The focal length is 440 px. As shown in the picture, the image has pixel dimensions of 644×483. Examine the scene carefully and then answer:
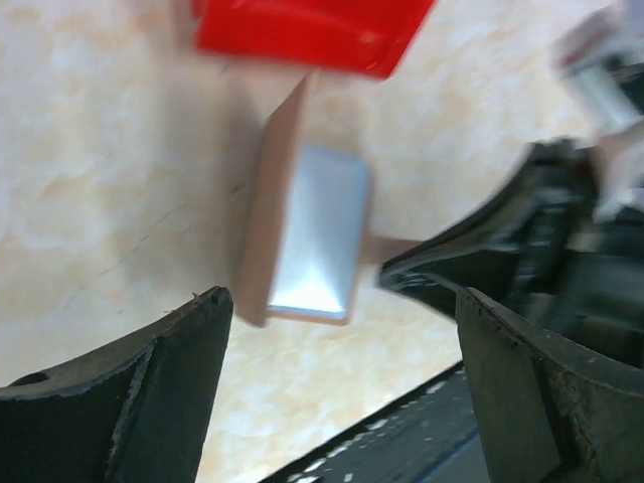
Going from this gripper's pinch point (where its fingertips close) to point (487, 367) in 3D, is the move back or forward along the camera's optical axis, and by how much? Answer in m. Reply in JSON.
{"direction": "back", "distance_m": 0.035}

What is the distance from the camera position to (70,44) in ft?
0.62

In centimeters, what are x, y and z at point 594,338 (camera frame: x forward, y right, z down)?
(20.5, 13.3, 4.7)

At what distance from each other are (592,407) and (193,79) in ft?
0.71

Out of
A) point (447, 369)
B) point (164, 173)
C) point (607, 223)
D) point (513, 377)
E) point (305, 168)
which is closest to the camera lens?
point (513, 377)

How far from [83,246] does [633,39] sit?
23.0 centimetres

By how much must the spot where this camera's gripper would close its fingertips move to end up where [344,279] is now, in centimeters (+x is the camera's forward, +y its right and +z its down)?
(11.1, 0.7, 0.3)

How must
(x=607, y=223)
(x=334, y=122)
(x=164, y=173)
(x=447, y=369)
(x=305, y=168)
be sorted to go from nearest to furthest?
(x=607, y=223) < (x=164, y=173) < (x=305, y=168) < (x=334, y=122) < (x=447, y=369)

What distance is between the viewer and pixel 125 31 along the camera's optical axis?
0.20m

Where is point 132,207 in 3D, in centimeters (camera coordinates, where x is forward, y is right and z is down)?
(20.6, -8.8, -1.6)

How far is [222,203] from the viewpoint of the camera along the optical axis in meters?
0.23

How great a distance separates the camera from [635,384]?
67 mm

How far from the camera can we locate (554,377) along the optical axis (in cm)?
7.8

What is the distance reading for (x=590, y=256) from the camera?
175mm

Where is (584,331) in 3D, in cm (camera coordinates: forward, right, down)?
(20.4, 12.8, 4.4)

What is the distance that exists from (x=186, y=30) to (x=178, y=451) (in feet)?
0.64

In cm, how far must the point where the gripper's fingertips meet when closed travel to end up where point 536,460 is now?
7.8

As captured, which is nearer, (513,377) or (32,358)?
(513,377)

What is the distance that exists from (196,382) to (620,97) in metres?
0.17

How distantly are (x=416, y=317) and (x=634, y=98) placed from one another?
0.21 metres

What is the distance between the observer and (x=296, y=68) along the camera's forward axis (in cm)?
25.6

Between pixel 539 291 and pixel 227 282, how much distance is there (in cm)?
15.7

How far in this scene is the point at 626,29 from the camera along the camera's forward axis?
0.15m

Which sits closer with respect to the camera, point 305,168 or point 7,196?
point 7,196

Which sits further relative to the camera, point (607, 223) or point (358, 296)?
point (358, 296)

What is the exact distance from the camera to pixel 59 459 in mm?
62

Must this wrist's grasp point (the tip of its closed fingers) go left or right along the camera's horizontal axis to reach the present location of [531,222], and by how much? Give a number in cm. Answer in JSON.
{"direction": "right", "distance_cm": 8.8}
